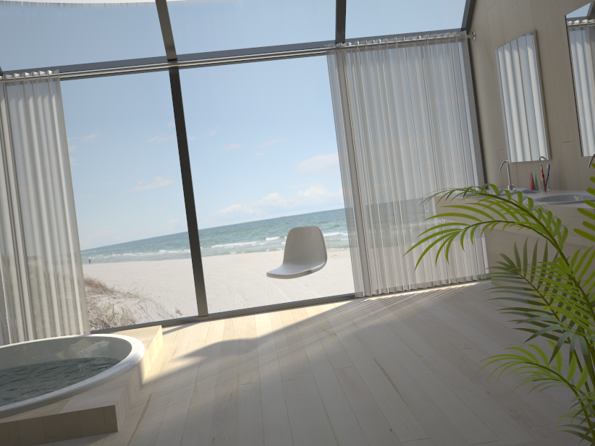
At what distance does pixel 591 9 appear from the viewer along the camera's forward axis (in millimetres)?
3448

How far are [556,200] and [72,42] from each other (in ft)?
43.3

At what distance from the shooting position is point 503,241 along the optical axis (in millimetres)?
4866

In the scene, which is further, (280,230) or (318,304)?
(280,230)

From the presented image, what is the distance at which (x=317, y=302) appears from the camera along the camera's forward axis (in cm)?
532

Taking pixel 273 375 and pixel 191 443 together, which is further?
pixel 273 375

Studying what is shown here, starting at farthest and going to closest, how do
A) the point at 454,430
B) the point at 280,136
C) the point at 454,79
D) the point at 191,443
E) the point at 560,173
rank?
the point at 280,136, the point at 454,79, the point at 560,173, the point at 191,443, the point at 454,430

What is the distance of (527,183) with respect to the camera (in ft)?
15.1

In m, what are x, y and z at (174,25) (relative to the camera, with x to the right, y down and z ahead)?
(-2.93, -4.68, 15.01)

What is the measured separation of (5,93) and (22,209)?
89 centimetres

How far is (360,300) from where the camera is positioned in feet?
17.3

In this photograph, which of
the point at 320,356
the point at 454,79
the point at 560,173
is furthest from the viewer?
the point at 454,79

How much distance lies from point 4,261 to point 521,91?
4.05 m

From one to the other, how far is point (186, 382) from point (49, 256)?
6.47ft

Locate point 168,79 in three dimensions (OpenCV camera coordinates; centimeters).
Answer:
(-305, -340, 1506)

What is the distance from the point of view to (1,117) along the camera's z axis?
491 cm

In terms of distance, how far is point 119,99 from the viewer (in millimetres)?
14782

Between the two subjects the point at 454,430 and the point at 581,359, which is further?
the point at 581,359

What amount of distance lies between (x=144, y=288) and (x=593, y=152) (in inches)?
502

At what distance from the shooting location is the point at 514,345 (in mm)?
3555

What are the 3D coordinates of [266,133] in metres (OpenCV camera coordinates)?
(-0.74, -2.17, 15.39)

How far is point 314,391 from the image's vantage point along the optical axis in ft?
10.7

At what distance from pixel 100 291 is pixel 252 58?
10917 mm
